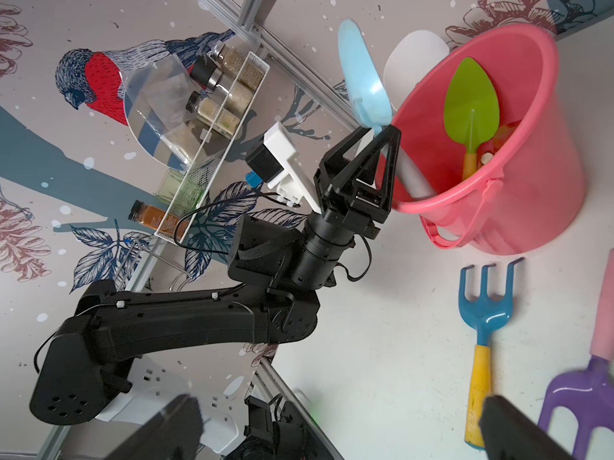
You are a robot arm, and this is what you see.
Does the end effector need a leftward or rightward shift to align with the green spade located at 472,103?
Right.
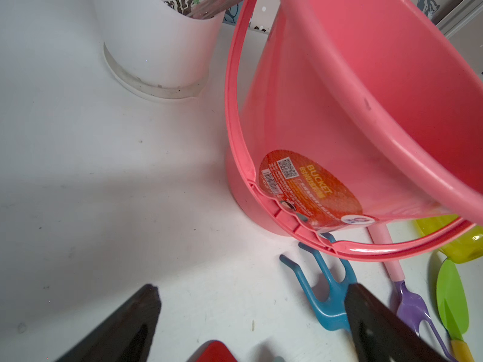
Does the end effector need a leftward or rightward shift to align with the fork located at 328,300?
Right.
